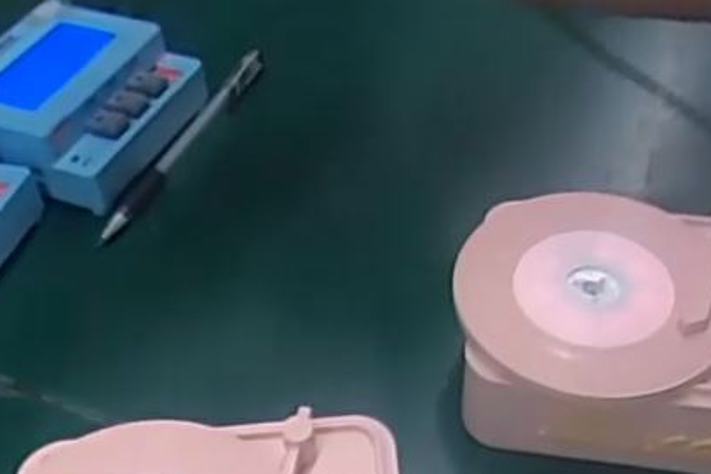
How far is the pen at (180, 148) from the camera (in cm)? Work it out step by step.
Edges: (261, 55), (97, 244)
Real span parallel to the image plane: about 13.1 cm
Apparent span = sqrt((261 - 97)^2 + (244 - 55)^2) = 250 px
Focal length: about 980 px
Distance from the camera = focal length * real span / apparent span = 980 * 13.1 / 250 = 51.4 cm
